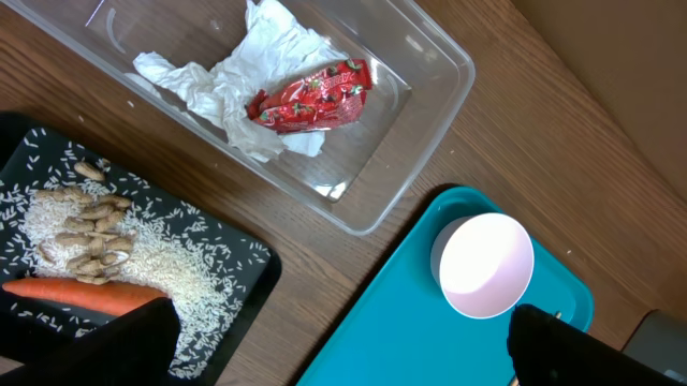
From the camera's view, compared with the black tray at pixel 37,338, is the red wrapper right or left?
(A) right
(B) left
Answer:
(A)
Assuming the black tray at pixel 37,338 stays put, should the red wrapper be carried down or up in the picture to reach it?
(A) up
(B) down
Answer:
(B)
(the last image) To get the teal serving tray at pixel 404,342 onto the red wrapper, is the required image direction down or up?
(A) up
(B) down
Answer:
(A)
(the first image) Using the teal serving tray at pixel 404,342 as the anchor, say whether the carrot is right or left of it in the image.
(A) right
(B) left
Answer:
(B)
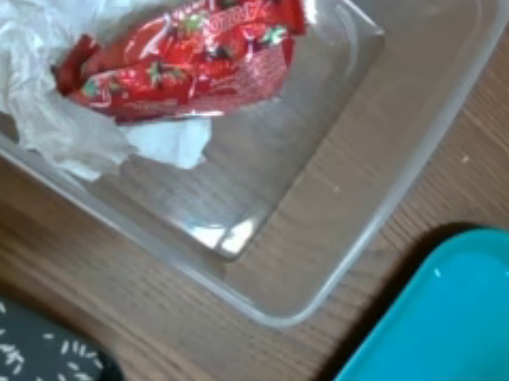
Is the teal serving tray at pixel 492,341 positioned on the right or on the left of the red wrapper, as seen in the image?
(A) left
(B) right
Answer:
(B)
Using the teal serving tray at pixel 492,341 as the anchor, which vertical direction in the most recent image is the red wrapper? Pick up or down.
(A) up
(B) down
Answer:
(A)
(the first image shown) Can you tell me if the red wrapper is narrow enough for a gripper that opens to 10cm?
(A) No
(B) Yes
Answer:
(B)
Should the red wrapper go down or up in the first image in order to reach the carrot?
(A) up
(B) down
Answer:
(B)
